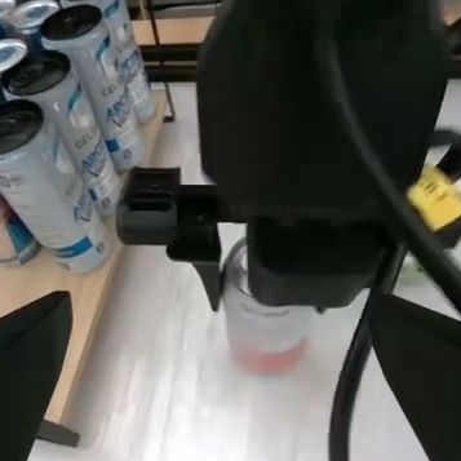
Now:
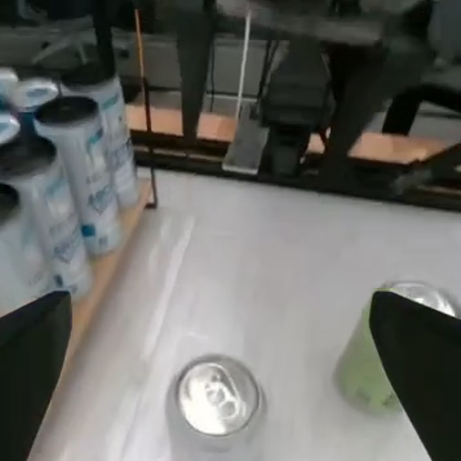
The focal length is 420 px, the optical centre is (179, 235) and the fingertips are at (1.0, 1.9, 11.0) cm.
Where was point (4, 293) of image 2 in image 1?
[44, 207]
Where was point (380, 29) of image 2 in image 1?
out of view
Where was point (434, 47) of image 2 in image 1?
out of view
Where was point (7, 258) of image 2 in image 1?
[41, 170]
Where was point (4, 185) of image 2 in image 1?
[25, 100]
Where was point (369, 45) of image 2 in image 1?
out of view
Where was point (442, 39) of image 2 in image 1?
out of view
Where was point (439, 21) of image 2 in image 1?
out of view
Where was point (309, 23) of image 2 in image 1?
out of view
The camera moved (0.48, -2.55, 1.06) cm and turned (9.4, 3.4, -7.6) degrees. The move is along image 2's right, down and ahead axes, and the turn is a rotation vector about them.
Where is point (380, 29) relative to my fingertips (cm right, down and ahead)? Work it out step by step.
Same point in image 1: out of view, so can't triangulate
Estimated depth ~ 20.6 cm
Right of the camera ~ 10.0 cm
Down from the camera ~ -10.3 cm
Offset = (right, down, depth) - fingertips = (10.0, -10.3, 20.6) - (1.0, 1.9, 11.0) = (9.0, -12.2, 9.6) cm
Between the fingers? no
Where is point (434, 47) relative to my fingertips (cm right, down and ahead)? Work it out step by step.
Same point in image 1: out of view, so can't triangulate
Estimated depth ~ 19.4 cm
Right of the camera ~ 12.0 cm
Down from the camera ~ -8.8 cm
Offset = (right, down, depth) - fingertips = (12.0, -8.8, 19.4) - (1.0, 1.9, 11.0) = (11.0, -10.7, 8.4) cm
Between the fingers? no
